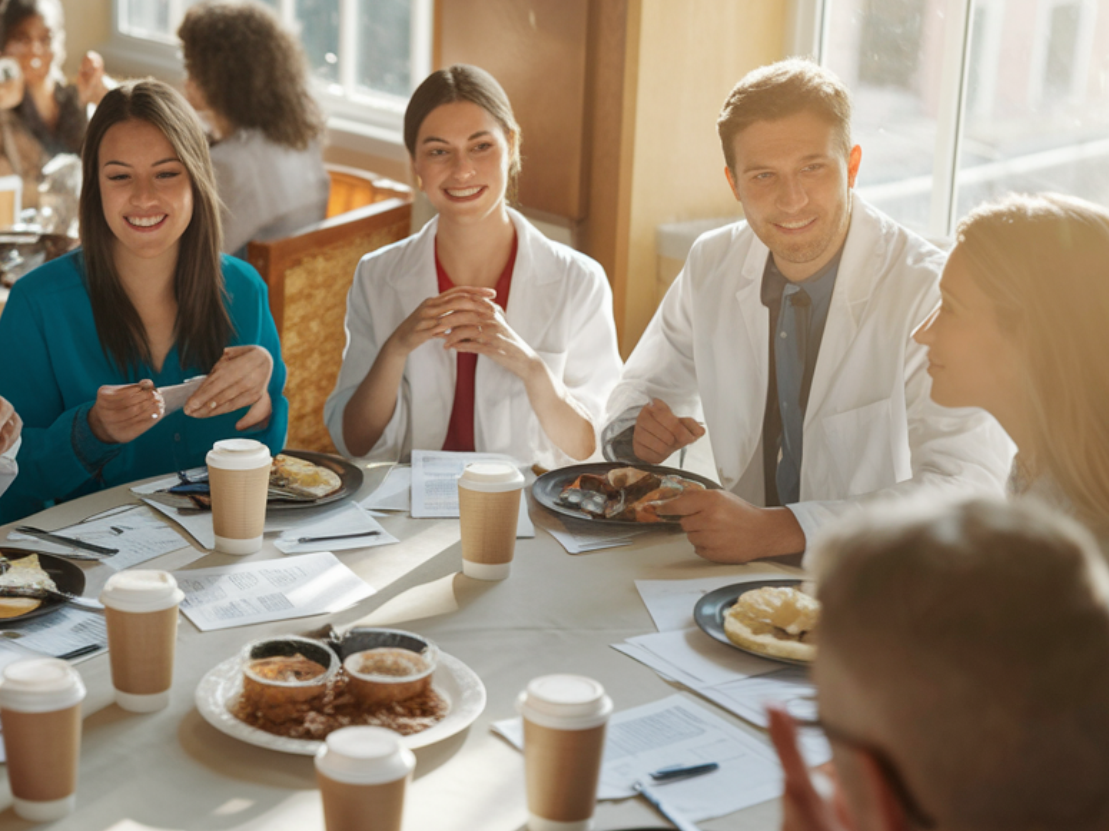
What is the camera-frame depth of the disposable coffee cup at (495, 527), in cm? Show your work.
Edge pixels: (490, 460), (490, 580)
Actual size parallel to the image plane ≈ 16.4 cm
Size in pixels = 580 - 460 = 120 px
Focal length ≈ 1420 px
Distance = focal length · actual size / size in pixels = 1420 · 16.4 / 120 = 194.1 cm
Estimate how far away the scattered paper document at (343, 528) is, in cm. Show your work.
Edge pixels: (273, 543), (385, 530)
Actual size parallel to the image plane ≈ 17.1 cm
Size in pixels = √((385 - 273)² + (543 - 530)²) = 113 px
Distance = focal length · actual size / size in pixels = 1420 · 17.1 / 113 = 214.9 cm
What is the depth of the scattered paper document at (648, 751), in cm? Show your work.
Edge pixels: (493, 722), (782, 788)
Actual size parallel to the image plane ≈ 31.0 cm
Size in pixels = √((782 - 493)² + (788 - 722)²) = 296 px
Distance = focal length · actual size / size in pixels = 1420 · 31.0 / 296 = 148.7 cm
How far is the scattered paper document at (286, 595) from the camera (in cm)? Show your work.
Edge pixels: (180, 608), (368, 584)
Actual size parallel to the image plane ≈ 25.8 cm
Size in pixels = √((368 - 180)² + (608 - 584)²) = 190 px
Distance = focal length · actual size / size in pixels = 1420 · 25.8 / 190 = 192.8 cm
